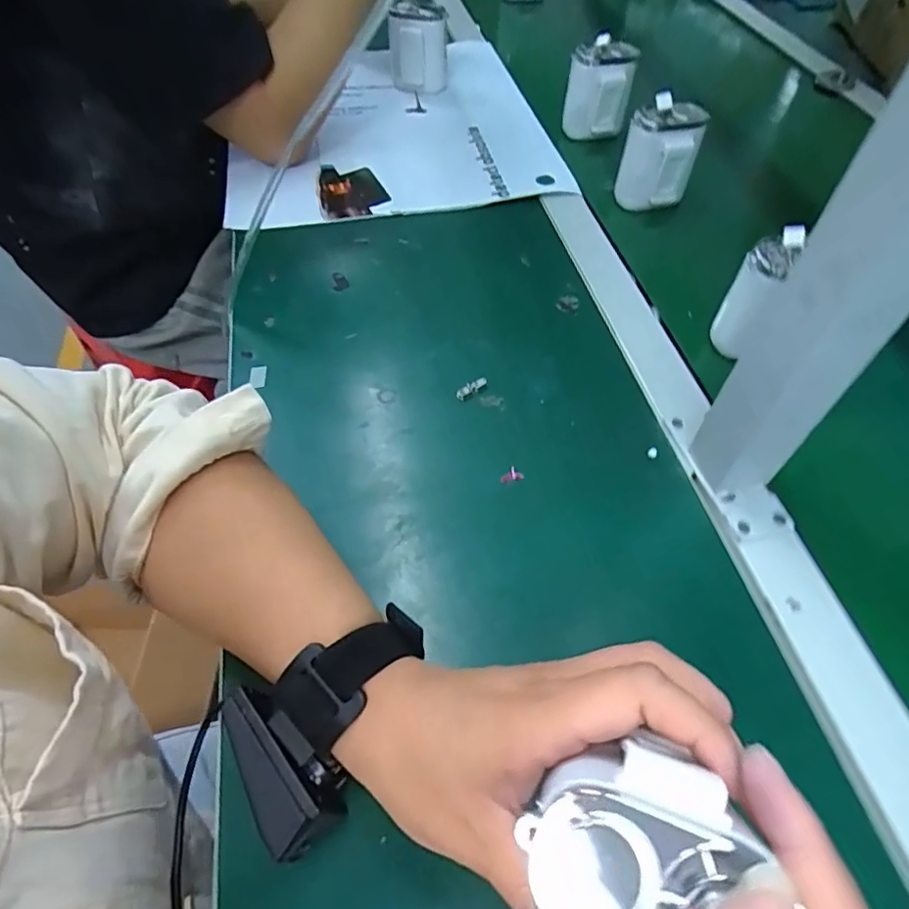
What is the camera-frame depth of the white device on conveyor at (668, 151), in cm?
53.2
